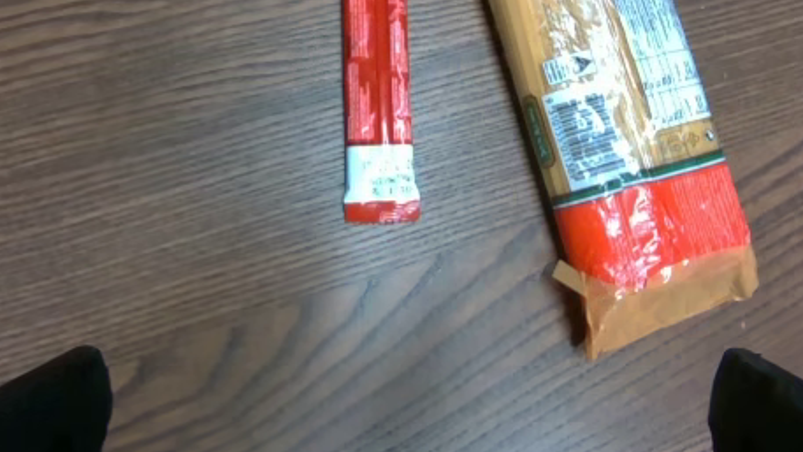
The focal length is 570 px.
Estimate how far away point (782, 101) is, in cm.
29.5
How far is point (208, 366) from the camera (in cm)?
23.8
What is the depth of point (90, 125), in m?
0.241
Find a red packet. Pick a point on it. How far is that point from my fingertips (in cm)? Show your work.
Where the fingertips would meet: at (396, 379), depth ≈ 9.5 cm
Red packet: at (383, 196), depth ≈ 25.0 cm
Ahead = object depth − fingertip depth = 25.0 − 9.5 = 15.5 cm
Right of the fingertips ≈ -0.7 cm
Down from the fingertips ≈ -2.6 cm
Distance = √(ahead² + right² + down²) = √(15.5² + (-0.7)² + (-2.6)²) = 15.7 cm
